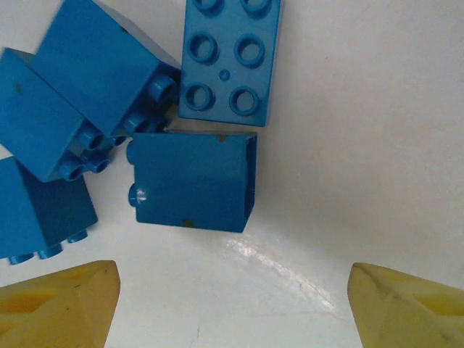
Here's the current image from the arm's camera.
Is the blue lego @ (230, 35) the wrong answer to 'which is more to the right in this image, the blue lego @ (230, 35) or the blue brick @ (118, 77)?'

no

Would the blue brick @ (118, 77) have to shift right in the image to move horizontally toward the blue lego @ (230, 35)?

yes

